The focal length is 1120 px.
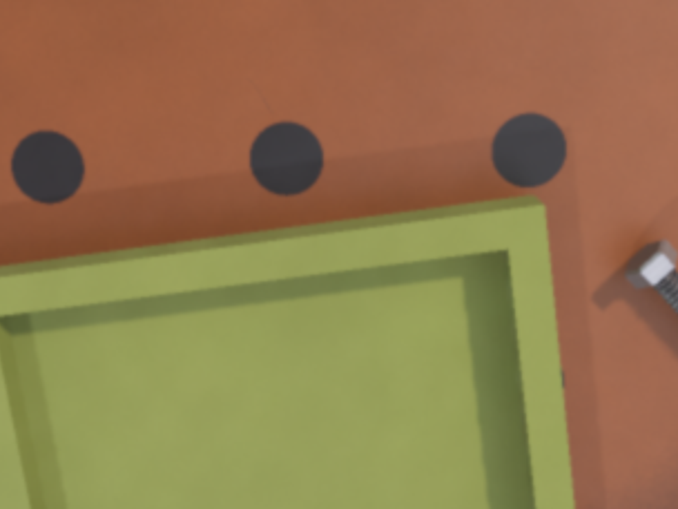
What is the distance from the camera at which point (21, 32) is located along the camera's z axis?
0.222 metres

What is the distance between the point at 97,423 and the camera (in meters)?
0.235

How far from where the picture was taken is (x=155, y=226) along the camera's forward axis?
0.230m

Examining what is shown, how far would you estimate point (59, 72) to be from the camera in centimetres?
22.3

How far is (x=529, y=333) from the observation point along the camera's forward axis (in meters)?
0.222

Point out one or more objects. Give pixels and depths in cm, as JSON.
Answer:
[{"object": "tray", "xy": [282, 452], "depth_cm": 23.7}]
